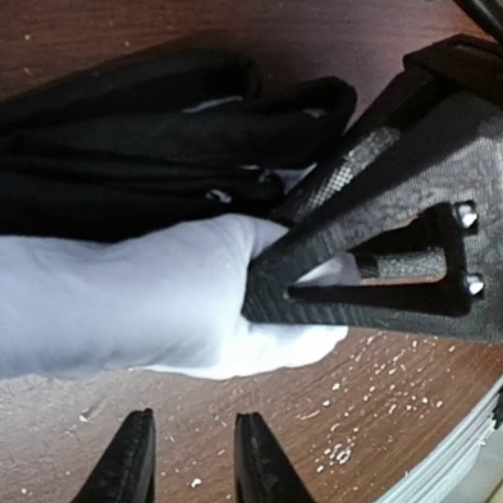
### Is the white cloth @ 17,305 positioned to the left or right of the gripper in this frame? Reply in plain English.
Relative to the gripper, the white cloth @ 17,305 is on the left.

